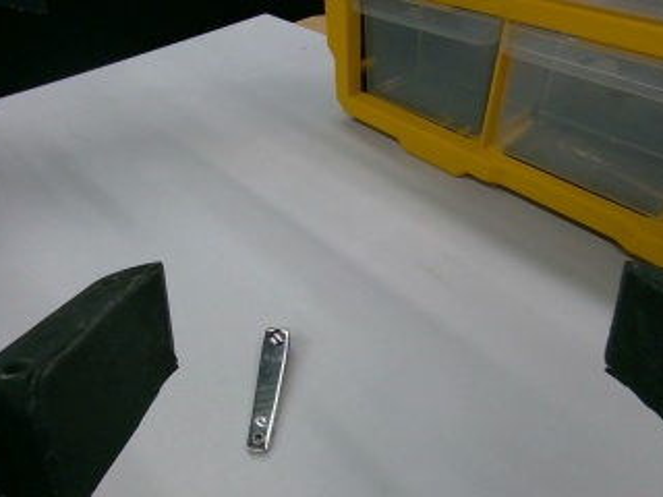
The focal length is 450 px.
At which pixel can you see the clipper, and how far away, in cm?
[268,388], 20.3 cm

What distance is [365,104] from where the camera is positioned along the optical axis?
1.152 feet

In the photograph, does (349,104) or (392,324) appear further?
(349,104)

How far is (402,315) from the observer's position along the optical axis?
0.233m

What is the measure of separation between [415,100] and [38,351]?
30.9 cm

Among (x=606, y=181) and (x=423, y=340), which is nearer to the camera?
(x=423, y=340)

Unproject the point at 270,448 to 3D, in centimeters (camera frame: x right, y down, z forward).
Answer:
(-2.5, 8.3, 18.8)

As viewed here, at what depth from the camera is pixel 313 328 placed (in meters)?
0.230

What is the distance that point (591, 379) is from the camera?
0.200 meters

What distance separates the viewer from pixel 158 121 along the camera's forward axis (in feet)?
1.303

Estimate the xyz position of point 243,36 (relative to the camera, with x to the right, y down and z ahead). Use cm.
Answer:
(-10.4, -25.4, 53.9)

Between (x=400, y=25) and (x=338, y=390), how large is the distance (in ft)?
0.800

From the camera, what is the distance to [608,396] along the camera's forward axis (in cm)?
19.4

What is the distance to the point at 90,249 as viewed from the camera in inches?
11.14

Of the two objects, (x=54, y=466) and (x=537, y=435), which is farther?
(x=537, y=435)

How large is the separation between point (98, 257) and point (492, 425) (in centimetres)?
23.8

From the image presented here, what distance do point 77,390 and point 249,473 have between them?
0.440 feet

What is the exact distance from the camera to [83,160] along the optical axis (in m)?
0.357
